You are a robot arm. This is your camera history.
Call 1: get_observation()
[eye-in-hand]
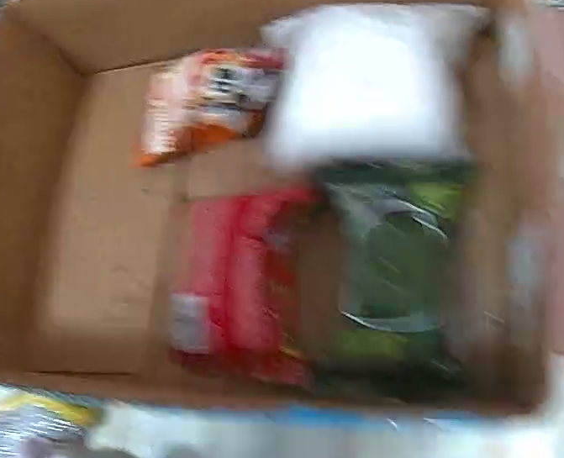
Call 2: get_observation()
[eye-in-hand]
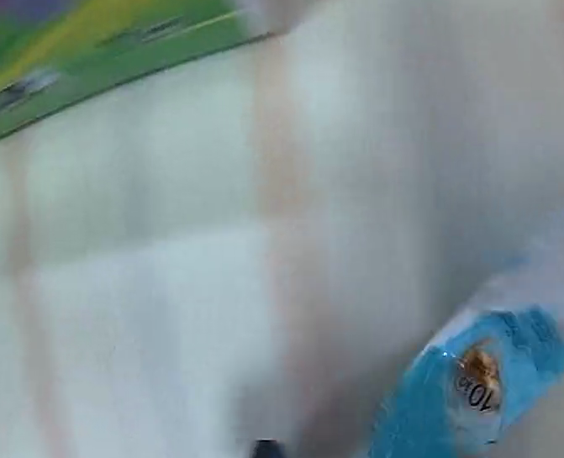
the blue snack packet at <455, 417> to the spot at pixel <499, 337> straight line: 1.7 centimetres
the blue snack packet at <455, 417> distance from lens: 8.8 centimetres
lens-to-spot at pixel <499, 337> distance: 8.8 centimetres
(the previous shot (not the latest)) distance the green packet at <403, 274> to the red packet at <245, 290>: 7.8 centimetres
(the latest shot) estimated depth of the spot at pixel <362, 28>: 13.0 centimetres
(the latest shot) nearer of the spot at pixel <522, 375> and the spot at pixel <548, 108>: the spot at pixel <522, 375>
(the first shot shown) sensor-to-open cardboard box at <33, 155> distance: 34.1 centimetres
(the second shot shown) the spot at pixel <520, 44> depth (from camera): 12.1 centimetres
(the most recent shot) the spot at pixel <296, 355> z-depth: 12.4 centimetres
